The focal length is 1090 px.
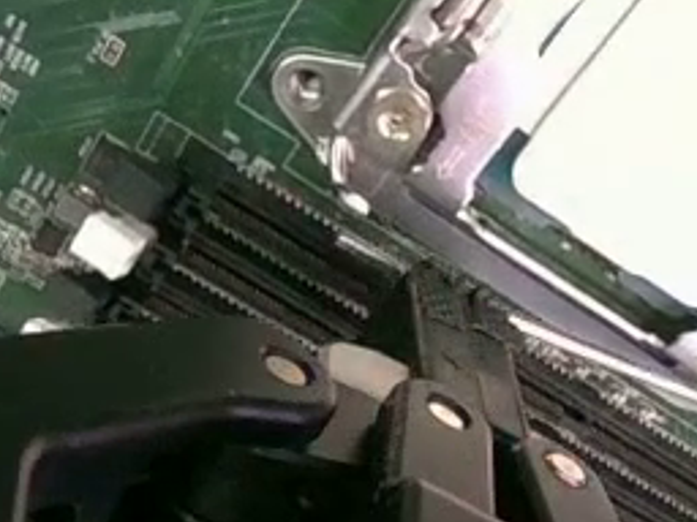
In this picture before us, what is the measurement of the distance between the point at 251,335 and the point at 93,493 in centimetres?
2.8

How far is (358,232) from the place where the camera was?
16.5 cm

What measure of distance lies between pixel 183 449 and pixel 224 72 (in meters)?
0.071

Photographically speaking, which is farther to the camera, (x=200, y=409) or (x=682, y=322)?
(x=682, y=322)

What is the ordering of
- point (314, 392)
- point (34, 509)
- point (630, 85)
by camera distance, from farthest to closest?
point (630, 85)
point (314, 392)
point (34, 509)

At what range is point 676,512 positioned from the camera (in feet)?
0.598

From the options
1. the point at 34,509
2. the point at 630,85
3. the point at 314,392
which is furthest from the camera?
the point at 630,85

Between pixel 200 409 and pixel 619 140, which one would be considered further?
pixel 619 140

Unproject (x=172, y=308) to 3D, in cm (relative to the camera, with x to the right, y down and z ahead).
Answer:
(-2.7, 0.8, 16.9)

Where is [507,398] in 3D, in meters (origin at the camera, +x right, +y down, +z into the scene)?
(0.020, 0.017, 0.134)

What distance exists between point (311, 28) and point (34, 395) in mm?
79

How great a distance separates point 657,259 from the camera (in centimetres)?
15.6

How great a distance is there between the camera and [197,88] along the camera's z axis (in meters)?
0.157

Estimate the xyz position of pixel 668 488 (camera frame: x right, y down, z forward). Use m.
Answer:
(0.055, 0.039, 0.180)

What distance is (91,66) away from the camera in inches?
6.15

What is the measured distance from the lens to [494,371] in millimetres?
139

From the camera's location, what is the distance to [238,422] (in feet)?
0.330

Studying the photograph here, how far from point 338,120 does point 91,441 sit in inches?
3.00

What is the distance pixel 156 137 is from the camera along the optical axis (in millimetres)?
160

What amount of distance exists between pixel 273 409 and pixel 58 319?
6.4 centimetres

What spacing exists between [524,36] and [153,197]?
0.053 m

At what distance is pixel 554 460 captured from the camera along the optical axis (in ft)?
0.407
